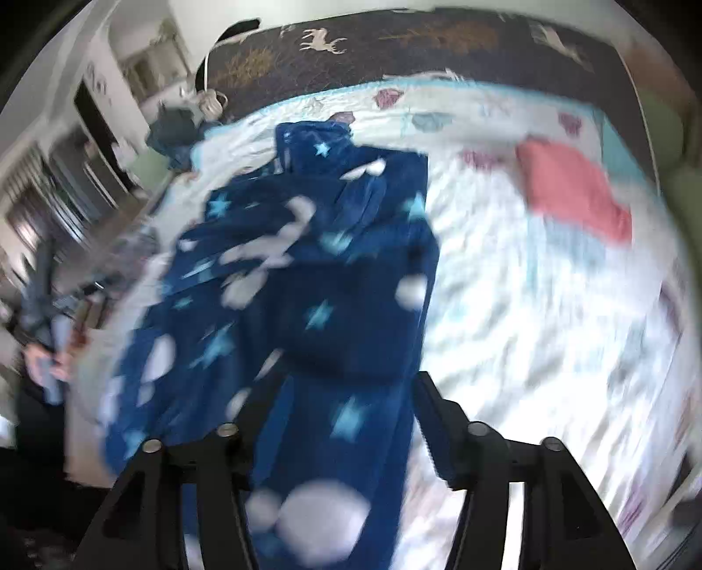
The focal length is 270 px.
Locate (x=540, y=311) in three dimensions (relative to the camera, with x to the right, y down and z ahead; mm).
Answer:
(189, 4, 222)

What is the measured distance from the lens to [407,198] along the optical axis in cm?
30.4

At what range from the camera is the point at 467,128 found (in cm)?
54.0

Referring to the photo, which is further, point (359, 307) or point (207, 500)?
point (359, 307)

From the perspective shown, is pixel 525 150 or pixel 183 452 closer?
pixel 183 452

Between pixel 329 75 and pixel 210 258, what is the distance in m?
0.930

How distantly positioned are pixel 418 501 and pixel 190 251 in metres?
0.435

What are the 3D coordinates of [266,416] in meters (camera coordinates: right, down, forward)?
(-0.028, 0.036, 0.081)

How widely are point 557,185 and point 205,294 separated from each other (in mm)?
545

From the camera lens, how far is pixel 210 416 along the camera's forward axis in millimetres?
229

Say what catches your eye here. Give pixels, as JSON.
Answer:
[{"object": "folded pink garment", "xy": [574, 193]}]

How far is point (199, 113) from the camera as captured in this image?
2.762ft

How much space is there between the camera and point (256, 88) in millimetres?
848

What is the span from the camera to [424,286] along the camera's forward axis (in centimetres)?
25.2

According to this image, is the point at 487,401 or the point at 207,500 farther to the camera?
the point at 487,401

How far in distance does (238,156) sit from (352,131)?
1.324 ft

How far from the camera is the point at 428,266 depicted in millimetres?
264

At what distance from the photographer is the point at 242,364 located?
250mm
